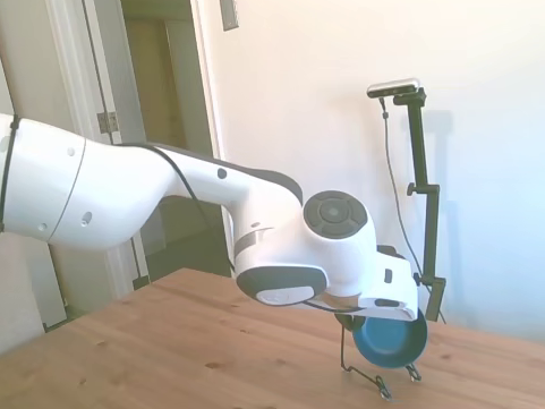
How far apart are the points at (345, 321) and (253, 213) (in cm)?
28.0
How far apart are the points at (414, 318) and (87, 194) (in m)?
0.468
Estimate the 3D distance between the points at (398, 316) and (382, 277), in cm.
9.1
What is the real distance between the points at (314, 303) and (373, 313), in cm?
8.6
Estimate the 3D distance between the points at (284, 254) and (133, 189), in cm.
18.3
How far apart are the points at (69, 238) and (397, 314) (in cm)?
45.1
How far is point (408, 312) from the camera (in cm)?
60.3
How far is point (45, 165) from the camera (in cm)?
38.4
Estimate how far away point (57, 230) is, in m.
0.400
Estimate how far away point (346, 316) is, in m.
0.700
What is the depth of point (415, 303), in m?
0.599
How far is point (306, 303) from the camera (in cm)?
67.4
